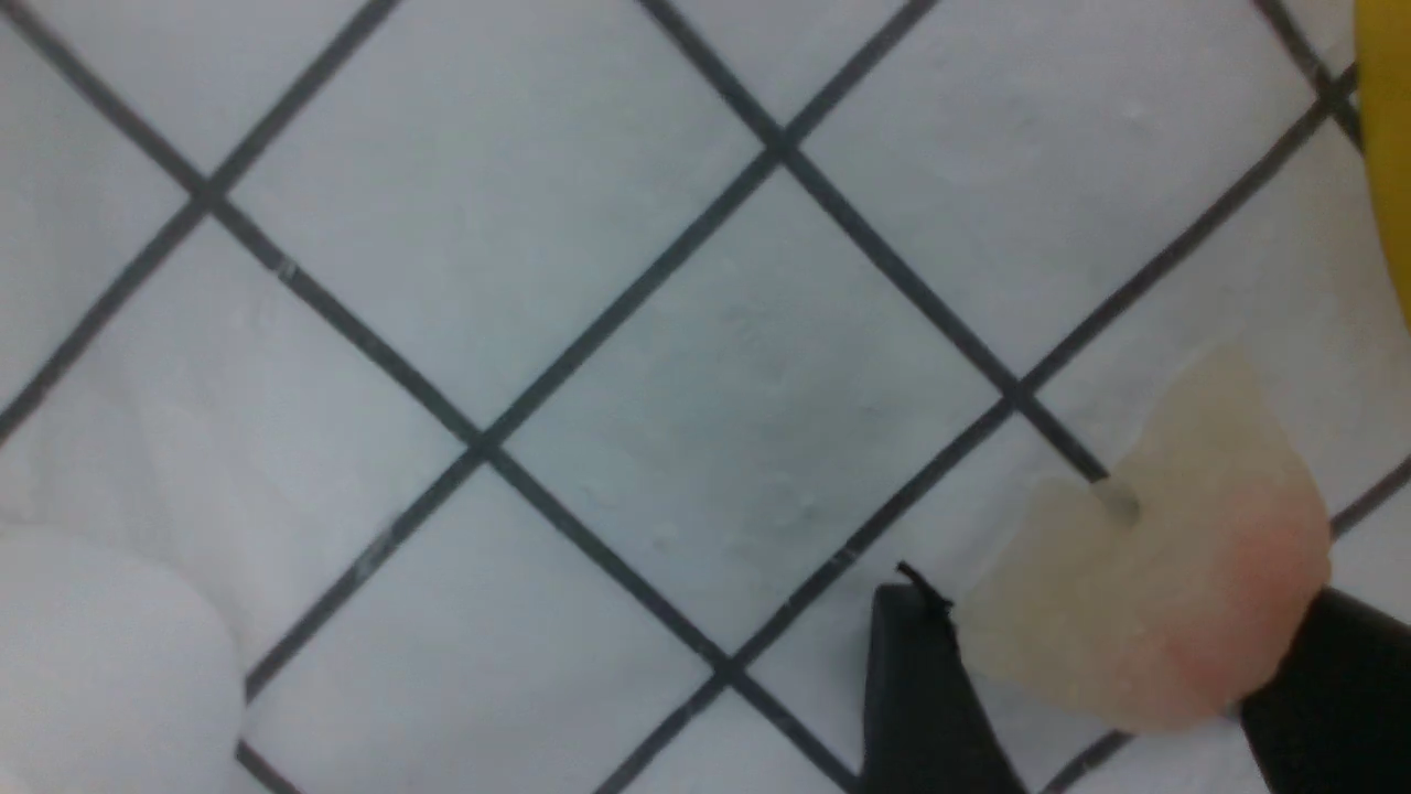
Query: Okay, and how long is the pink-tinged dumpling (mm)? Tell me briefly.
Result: 44 mm or so.
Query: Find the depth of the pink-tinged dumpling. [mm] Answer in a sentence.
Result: It's 124 mm away.
